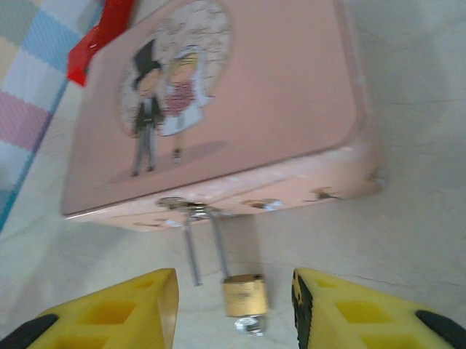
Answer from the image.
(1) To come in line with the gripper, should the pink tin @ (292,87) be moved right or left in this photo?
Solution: left
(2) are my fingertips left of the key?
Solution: Yes.
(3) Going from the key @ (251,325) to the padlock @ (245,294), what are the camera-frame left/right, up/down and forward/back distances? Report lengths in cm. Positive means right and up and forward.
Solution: [-0.6, 2.8, -1.3]
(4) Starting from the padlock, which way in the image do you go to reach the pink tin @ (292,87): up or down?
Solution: up
